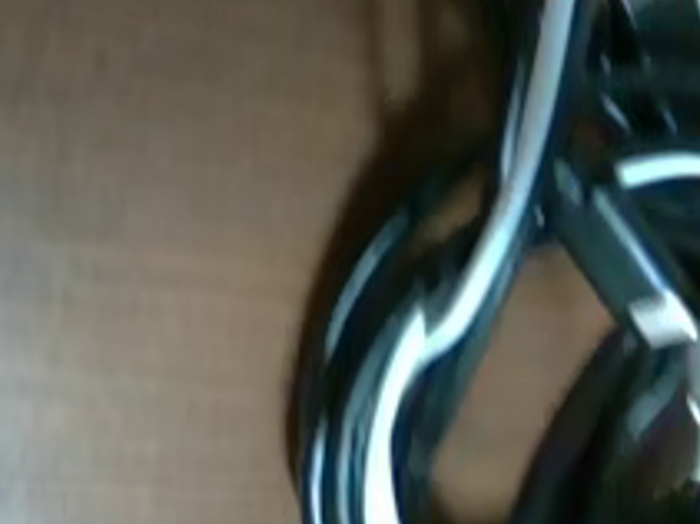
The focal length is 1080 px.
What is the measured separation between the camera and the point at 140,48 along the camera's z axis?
0.489ft

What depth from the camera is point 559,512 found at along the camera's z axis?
0.585 feet

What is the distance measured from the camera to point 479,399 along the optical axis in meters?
0.201

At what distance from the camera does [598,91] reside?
178 mm

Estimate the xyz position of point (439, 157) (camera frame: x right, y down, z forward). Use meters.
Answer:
(0.014, -0.017, 0.180)

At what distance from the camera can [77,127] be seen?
0.484 feet

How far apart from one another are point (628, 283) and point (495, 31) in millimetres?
45

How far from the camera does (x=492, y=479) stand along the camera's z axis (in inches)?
8.19

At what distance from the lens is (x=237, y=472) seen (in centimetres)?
17.9

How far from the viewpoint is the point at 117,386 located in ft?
0.535

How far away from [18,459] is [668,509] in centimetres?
9.8

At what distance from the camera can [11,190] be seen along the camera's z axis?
0.145m

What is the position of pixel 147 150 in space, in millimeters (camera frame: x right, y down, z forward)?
(-30, -16, 154)

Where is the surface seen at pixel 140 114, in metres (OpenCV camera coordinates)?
(-0.030, -0.021, 0.152)

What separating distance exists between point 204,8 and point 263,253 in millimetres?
40

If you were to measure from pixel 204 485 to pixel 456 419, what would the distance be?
0.160 ft

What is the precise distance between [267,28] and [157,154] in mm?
25

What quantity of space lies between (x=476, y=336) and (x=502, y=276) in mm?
12
